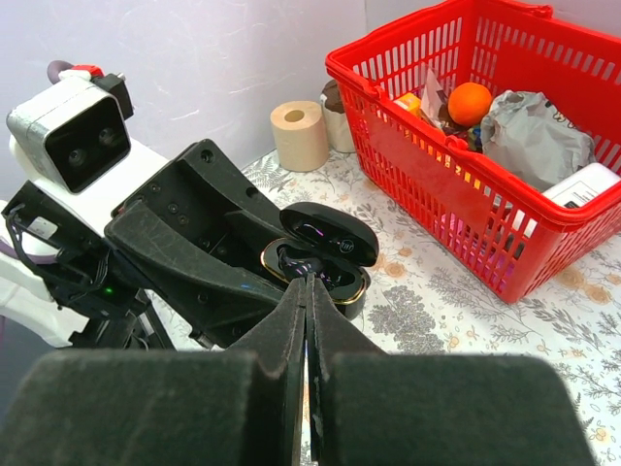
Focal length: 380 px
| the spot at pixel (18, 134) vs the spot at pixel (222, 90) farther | the spot at pixel (222, 90) |
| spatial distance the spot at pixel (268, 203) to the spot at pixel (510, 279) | 0.402 m |
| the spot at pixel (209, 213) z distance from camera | 0.224 m |
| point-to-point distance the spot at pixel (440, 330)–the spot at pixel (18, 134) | 0.520 m |
